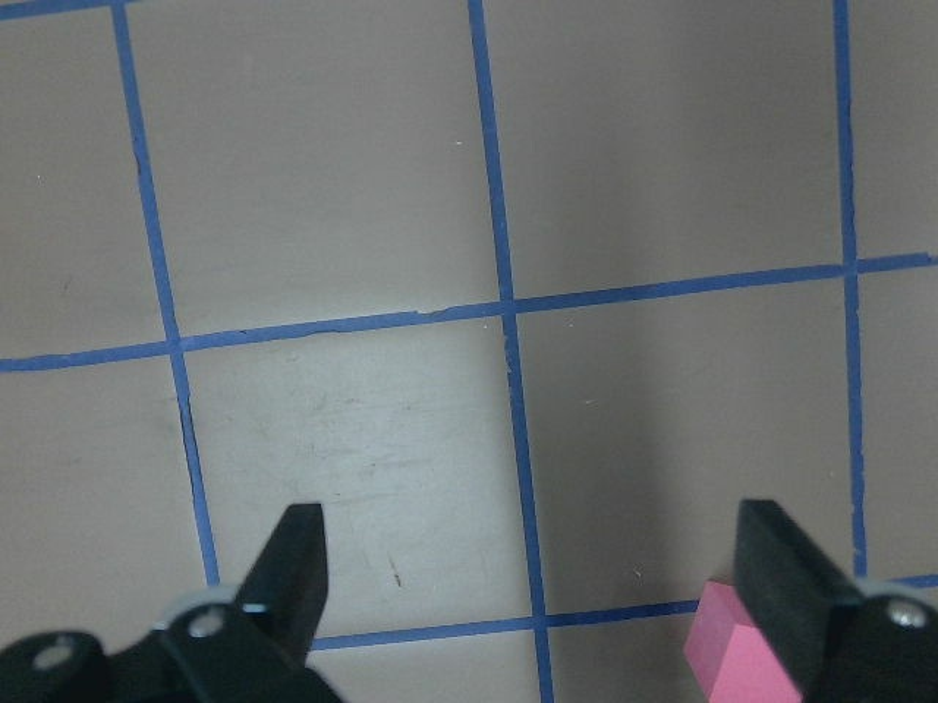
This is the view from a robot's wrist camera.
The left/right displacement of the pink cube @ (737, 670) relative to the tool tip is 15.0 cm to the right.
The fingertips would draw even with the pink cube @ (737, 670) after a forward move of 24.7 cm.
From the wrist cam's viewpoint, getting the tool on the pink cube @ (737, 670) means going down.
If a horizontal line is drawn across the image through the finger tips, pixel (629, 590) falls below it.
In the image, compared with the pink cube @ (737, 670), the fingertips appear higher.
